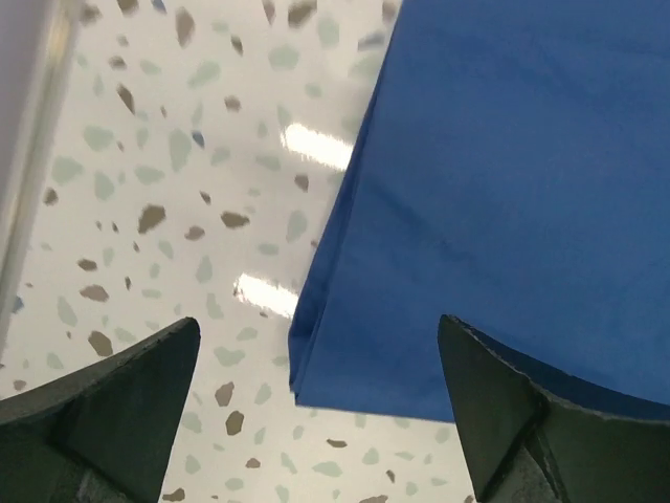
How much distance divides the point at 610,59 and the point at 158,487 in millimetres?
293

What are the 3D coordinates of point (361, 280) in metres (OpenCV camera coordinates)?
(0.013, 0.016, 0.263)

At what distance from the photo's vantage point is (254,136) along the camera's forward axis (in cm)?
25.6

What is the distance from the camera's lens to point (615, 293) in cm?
24.9

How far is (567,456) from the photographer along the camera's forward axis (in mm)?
68

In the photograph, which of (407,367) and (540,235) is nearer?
(540,235)

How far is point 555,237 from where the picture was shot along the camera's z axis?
247mm

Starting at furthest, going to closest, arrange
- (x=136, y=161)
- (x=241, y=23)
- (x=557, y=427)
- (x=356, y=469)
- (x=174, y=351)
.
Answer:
1. (x=356, y=469)
2. (x=136, y=161)
3. (x=241, y=23)
4. (x=174, y=351)
5. (x=557, y=427)

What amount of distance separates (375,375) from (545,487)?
0.202 m

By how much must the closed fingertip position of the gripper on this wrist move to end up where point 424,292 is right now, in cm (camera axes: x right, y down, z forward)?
(6.1, 0.0, 11.2)

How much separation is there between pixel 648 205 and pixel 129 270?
33.3cm

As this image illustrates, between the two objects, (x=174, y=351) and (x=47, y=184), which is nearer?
(x=174, y=351)

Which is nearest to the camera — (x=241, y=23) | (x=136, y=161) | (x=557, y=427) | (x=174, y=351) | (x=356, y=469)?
(x=557, y=427)

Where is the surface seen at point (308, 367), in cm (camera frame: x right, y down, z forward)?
(-2.3, 7.5, 27.4)

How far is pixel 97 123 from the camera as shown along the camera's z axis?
266 mm

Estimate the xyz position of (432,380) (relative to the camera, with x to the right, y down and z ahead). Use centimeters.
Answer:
(6.0, 8.3, 26.9)

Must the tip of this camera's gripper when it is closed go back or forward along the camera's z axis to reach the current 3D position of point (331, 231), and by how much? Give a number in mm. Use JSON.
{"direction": "forward", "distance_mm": 112}

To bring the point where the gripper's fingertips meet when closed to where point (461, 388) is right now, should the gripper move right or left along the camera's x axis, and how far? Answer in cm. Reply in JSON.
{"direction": "right", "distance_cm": 4.4}

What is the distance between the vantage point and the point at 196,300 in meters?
0.278

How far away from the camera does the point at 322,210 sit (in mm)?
260

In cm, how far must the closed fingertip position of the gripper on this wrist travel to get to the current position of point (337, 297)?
11.9

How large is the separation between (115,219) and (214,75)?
117mm

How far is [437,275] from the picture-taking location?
0.847ft

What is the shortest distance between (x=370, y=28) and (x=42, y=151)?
0.760 feet

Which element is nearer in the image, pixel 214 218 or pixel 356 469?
pixel 214 218

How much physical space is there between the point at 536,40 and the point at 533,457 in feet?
0.767

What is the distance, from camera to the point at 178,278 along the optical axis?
10.91 inches
